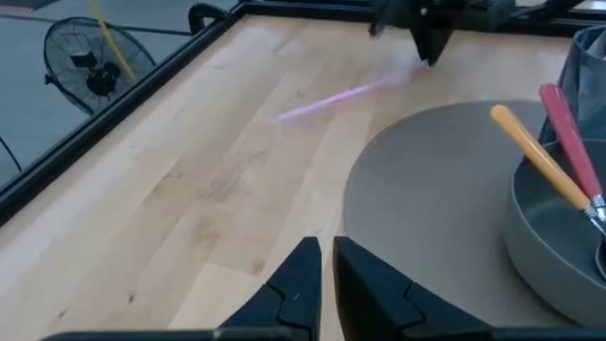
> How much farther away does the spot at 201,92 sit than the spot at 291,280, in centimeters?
43.3 cm
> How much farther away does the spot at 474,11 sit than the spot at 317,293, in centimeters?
33.0 cm
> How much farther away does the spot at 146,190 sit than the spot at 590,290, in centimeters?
15.4 cm
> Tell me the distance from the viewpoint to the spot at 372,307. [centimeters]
7.0 cm
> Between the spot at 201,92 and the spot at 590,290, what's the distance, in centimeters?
46.1 cm
